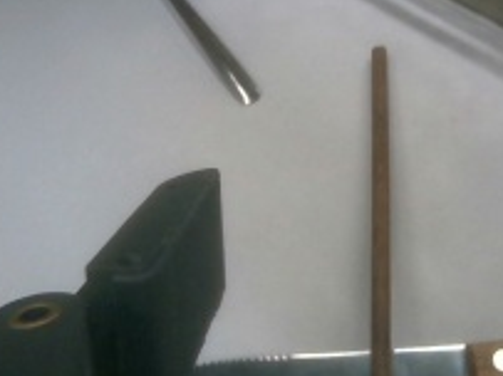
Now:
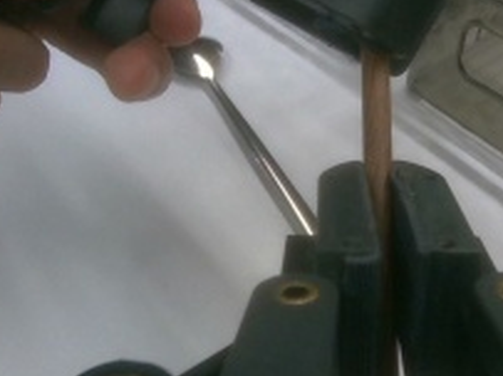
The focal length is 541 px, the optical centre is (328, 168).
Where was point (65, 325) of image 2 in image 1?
[11, 182]
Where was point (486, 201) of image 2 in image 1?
[411, 35]
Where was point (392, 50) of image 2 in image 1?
moved
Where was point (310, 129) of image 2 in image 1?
out of view
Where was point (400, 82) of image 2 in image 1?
out of view
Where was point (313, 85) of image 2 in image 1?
out of view
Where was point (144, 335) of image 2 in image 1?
[82, 183]
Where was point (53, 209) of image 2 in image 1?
out of view
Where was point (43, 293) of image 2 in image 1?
out of view
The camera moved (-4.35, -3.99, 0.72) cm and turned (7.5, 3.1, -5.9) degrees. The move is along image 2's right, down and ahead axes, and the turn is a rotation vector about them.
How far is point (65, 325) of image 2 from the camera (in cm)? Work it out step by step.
Same point in image 1: (11, 182)
Lens distortion: small
With the camera's turn undone = (11, 182) rotated by (-7.5, -3.1, 5.9) degrees = (-36, 219)
Disparity in y = 219 - 325 = -106 px
Pixels from centre = 219 - 168 = 51 px
Depth = (focal length * move down - pixels from centre * move ahead) / disparity = (541 * (-3.99) - 51 * 0.72) / (-106) = (-2158.59 - 36.72) / (-106) = -2195.31 / (-106) = 20.7 cm
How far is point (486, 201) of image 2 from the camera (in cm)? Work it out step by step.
Same point in image 1: (411, 35)
Lens distortion: small
With the camera's turn undone = (411, 35) rotated by (-7.5, -3.1, 5.9) degrees = (389, 116)
Disparity in x = 389 - 486 = -97 px
Pixels from centre = 389 - 328 = 61 px
Depth = (focal length * move right - pixels from centre * move ahead) / disparity = (541 * (-4.35) - 61 * 0.72) / (-97) = (-2353.35 - 43.92) / (-97) = -2397.27 / (-97) = 24.7 cm
